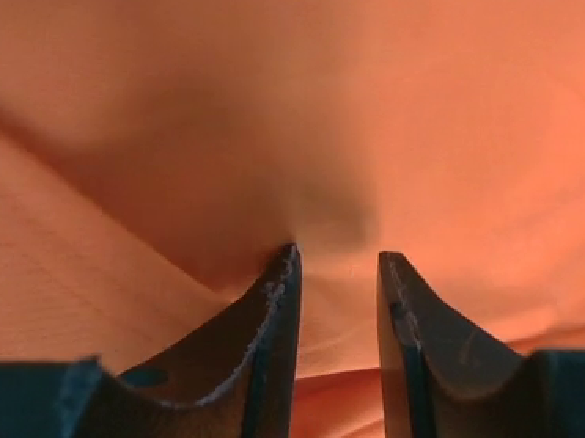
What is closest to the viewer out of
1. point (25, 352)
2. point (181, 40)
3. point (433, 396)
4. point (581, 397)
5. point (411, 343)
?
point (581, 397)

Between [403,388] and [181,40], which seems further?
[181,40]

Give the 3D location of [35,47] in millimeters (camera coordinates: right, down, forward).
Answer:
(-42, -28, 105)

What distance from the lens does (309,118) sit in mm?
129

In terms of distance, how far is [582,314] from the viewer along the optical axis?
20.3cm

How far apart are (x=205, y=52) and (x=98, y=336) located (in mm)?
65

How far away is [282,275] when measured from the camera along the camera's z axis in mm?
123

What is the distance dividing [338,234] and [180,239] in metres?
0.037

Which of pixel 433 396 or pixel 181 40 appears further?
pixel 181 40

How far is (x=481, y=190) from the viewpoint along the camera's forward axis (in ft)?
0.519

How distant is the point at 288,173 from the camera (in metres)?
0.135

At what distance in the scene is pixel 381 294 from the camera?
0.436ft

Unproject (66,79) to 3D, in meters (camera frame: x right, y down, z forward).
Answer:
(-0.039, -0.024, 0.109)

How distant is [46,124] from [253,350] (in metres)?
0.058

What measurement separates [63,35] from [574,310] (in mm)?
174

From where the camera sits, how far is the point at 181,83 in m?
0.116

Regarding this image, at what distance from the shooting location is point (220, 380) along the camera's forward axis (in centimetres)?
7.1

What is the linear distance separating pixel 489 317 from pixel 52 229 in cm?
12.5

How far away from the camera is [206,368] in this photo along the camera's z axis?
0.078 m

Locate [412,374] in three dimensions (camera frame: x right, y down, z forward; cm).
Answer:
(1.6, 2.0, 8.2)

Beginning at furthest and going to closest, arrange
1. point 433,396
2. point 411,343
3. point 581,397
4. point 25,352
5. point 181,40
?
point 25,352 → point 181,40 → point 411,343 → point 433,396 → point 581,397

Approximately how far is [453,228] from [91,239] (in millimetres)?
89

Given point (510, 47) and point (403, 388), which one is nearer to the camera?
point (403, 388)
